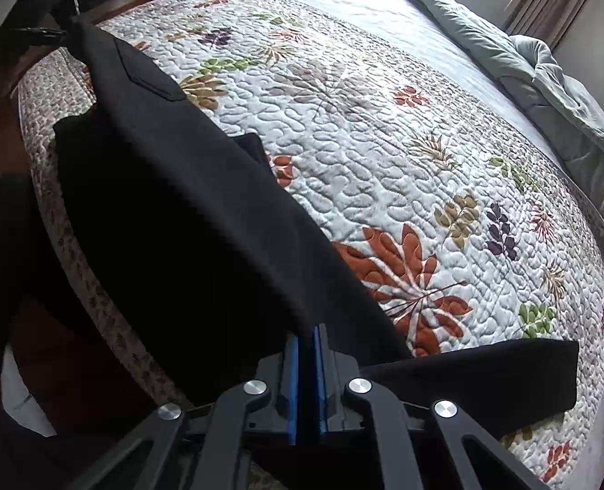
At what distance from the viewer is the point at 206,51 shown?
0.40 metres

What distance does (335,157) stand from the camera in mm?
321

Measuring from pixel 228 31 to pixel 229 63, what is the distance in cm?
14.5

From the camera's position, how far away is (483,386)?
0.14 metres

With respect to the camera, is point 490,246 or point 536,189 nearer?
point 490,246

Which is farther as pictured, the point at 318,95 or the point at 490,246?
the point at 318,95

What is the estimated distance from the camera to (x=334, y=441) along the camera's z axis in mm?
59

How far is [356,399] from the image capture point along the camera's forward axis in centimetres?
6.6

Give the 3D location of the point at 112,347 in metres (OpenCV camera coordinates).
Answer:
(-0.188, 0.097, 0.214)

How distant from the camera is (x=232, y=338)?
18.0cm

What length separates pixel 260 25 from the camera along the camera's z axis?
466 mm

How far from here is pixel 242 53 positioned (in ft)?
1.34

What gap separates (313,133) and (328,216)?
0.409ft

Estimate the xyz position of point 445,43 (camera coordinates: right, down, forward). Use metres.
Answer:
(0.479, -0.695, 0.660)

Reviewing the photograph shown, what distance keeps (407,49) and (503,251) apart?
0.57m

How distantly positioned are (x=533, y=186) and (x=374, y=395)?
1.797 ft

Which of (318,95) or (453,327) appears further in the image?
(318,95)
